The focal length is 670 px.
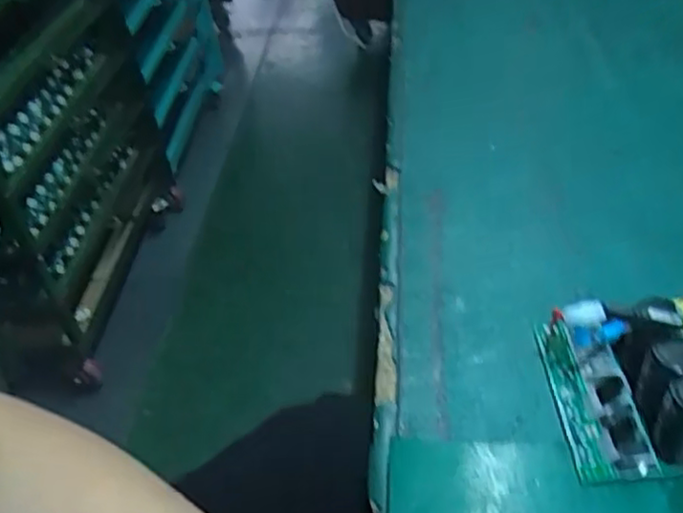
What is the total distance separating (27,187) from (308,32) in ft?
5.913

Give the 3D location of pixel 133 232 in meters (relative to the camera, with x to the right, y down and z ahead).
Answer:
(-0.514, -0.060, 1.695)

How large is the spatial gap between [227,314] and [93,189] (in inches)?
16.61

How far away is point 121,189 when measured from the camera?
1.639 m

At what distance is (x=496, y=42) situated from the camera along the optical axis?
121.2 cm

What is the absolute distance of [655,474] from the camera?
0.378 meters

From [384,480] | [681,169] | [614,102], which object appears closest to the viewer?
[384,480]

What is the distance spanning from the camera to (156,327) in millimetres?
1647

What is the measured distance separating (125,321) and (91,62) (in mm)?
595

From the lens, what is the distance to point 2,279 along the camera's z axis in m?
1.323

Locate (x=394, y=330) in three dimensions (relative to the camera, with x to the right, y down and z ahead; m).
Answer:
(0.039, 0.054, 0.490)

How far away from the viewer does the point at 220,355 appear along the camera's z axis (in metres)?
1.616

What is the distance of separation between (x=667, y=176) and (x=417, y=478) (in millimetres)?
381

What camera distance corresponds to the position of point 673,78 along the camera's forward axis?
0.741 metres

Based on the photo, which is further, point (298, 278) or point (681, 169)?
point (298, 278)

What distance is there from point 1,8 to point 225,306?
78.9 cm

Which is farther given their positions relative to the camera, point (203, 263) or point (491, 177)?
point (203, 263)

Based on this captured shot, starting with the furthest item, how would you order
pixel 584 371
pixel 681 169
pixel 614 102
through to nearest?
pixel 614 102
pixel 681 169
pixel 584 371

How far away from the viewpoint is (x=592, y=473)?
0.384 metres

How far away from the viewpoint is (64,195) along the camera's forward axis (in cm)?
136.4

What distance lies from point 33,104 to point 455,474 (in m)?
1.165

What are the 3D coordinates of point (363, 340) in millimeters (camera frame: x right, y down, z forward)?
(48, 186, 1488)

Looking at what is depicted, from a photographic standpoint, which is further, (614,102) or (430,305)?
(614,102)
